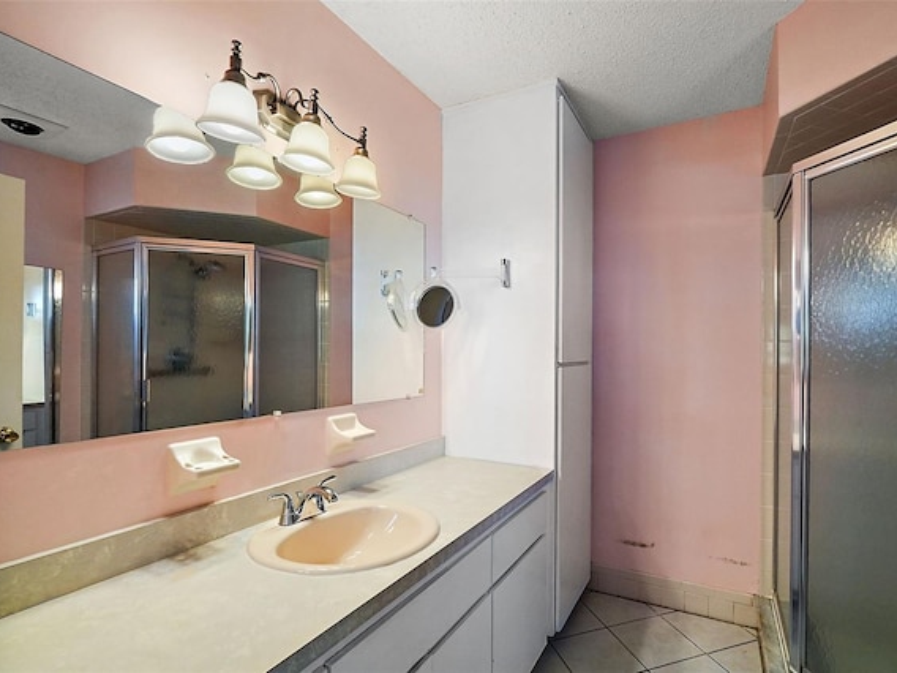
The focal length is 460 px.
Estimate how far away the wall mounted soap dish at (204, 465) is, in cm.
110.1
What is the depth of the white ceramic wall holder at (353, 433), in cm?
156.2
